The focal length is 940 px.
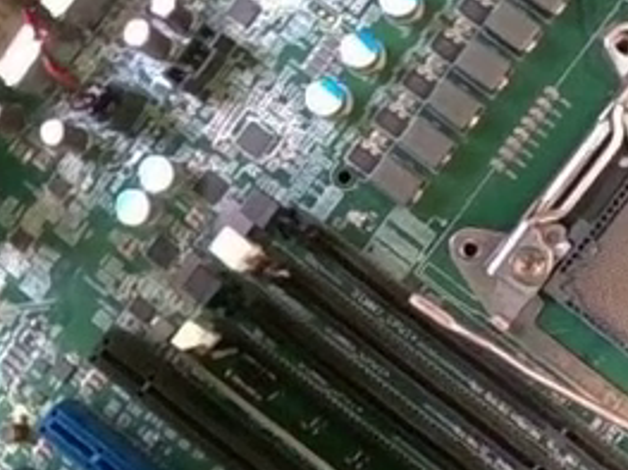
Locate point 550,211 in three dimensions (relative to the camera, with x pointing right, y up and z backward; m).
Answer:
(0.051, 0.005, -0.199)

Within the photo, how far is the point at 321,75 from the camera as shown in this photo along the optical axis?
214 millimetres

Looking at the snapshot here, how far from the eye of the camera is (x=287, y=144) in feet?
0.708

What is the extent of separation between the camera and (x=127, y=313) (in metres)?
0.224

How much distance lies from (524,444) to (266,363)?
5.9 centimetres

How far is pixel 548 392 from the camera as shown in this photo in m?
0.201

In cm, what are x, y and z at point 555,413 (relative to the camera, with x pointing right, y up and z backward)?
(5.2, -3.9, -19.8)

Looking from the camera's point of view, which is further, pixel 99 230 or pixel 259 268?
pixel 99 230

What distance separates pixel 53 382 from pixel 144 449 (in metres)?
0.027

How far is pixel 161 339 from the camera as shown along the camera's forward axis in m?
0.220

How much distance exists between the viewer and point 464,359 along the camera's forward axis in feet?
0.657

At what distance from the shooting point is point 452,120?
0.201 metres

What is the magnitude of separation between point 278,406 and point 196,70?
0.246 ft

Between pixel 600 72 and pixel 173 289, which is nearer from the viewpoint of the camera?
pixel 600 72

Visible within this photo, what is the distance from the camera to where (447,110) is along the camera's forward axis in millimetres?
201

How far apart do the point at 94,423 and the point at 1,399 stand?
2.6 cm

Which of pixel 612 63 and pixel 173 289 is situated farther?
pixel 173 289

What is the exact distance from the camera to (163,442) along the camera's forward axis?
222mm

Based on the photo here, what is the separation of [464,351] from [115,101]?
0.301 feet

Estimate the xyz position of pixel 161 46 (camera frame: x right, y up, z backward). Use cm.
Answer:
(-3.3, 4.1, -21.6)

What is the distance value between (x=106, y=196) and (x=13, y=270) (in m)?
0.029
